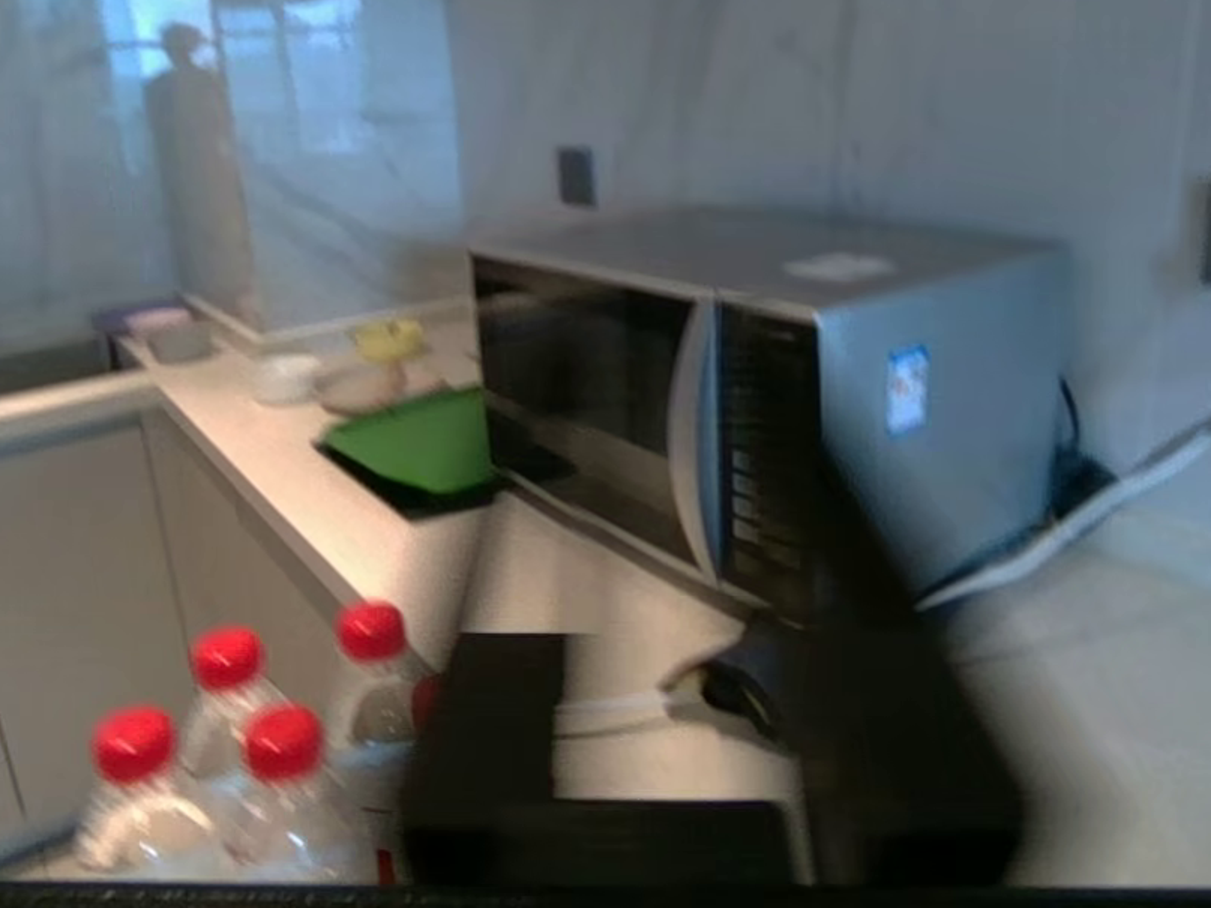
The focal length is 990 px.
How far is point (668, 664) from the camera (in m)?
0.742
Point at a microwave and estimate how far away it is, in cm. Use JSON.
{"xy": [715, 339], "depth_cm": 72.4}
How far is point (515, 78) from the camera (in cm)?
144.9
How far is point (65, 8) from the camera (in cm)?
168.6
